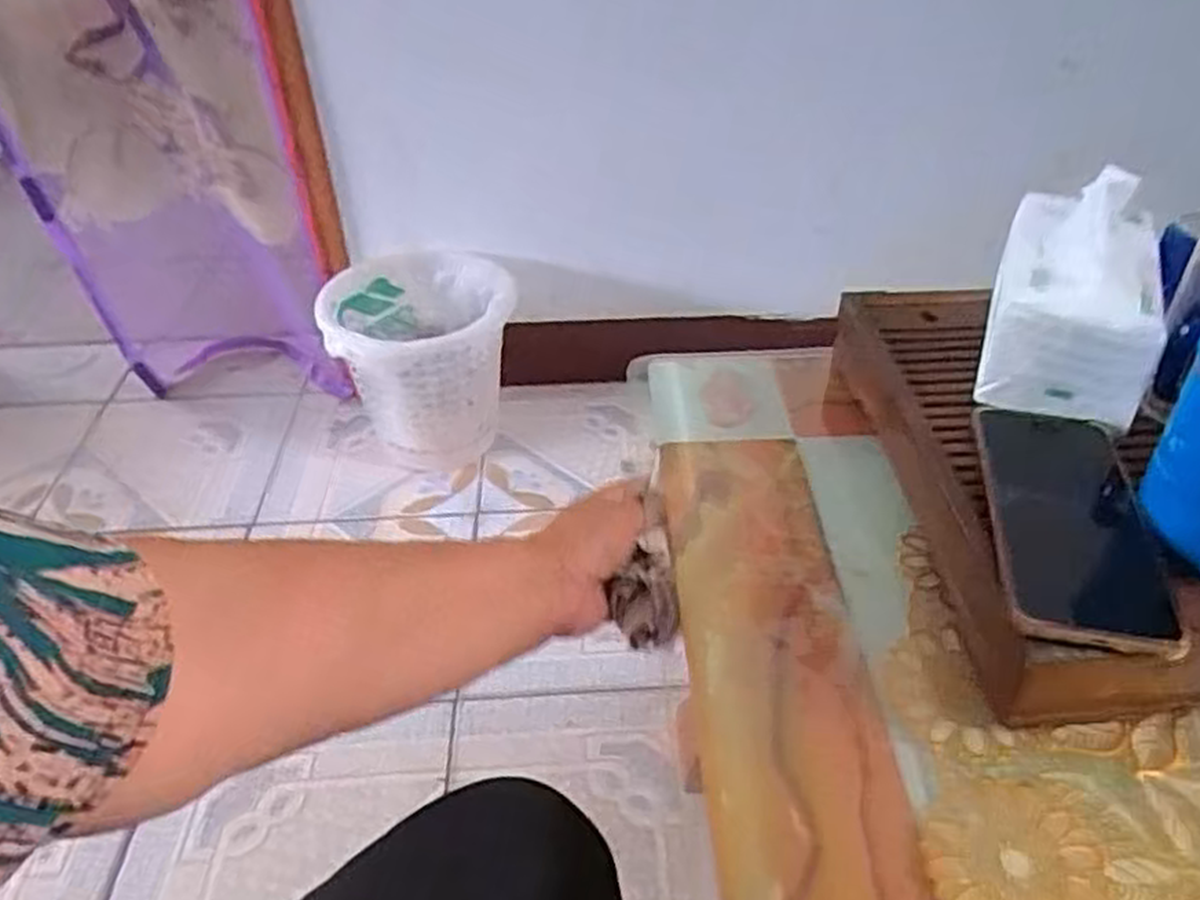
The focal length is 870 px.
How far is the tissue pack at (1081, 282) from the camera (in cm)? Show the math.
Endpoints: (1112, 165), (1112, 431)
Real size ≈ 16.7 cm
Size in pixels = 431 - 165 = 266 px
Depth = focal length · real size / size in pixels = 870 · 16.7 / 266 = 54.6 cm
